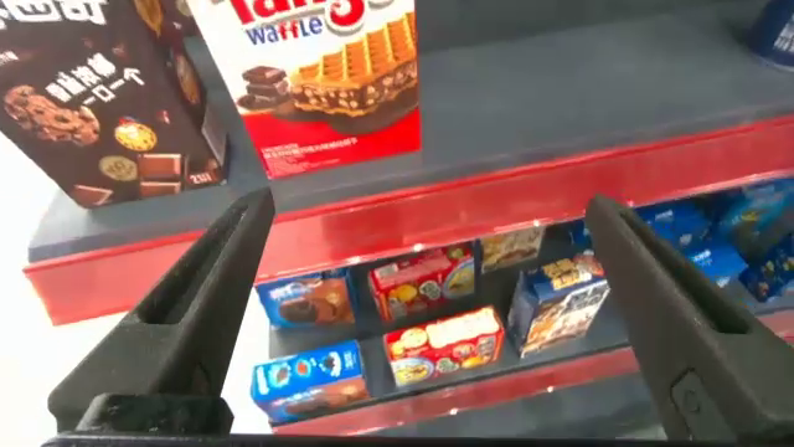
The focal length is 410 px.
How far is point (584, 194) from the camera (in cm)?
22.6
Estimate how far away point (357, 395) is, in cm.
46.3
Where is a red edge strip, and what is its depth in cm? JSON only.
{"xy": [525, 384], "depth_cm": 50.6}
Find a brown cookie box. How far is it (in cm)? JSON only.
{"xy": [103, 117], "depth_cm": 17.8}
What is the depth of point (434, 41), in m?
0.270
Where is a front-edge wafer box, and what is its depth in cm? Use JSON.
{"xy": [315, 56], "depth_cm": 17.1}
